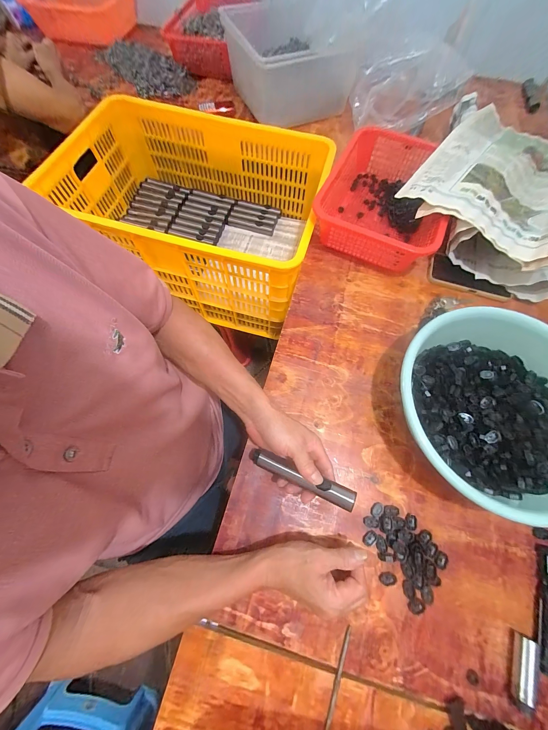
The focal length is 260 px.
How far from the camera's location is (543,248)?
43.4 centimetres

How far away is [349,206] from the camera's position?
0.601m

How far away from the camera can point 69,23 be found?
0.742 meters

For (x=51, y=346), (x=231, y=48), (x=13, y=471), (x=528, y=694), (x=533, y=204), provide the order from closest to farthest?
1. (x=13, y=471)
2. (x=51, y=346)
3. (x=528, y=694)
4. (x=533, y=204)
5. (x=231, y=48)

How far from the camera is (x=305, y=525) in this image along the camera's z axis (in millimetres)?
385

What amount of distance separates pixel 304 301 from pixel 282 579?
43.4 centimetres

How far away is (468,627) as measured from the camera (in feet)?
1.142

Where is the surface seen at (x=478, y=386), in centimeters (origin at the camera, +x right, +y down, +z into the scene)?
(34.7, 3.7, 43.9)

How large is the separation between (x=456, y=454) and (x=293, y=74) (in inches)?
35.97

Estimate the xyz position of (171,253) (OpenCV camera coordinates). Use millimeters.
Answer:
(-209, -226, 525)

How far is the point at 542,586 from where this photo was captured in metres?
0.356

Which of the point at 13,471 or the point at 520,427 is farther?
the point at 520,427

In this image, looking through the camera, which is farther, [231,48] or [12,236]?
[231,48]

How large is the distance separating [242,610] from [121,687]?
785 mm

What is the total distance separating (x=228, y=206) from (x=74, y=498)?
0.821m

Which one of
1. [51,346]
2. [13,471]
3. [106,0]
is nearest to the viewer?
[13,471]

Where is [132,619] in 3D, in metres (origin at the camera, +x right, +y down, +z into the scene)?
(-0.160, 0.288, 0.292)

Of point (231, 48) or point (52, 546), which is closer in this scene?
point (52, 546)

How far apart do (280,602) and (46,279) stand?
1.508 feet

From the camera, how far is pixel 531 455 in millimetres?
381

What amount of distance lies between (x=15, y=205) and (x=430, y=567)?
59.8 centimetres

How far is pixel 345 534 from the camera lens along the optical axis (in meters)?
0.380

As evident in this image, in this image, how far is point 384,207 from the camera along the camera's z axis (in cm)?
60.8
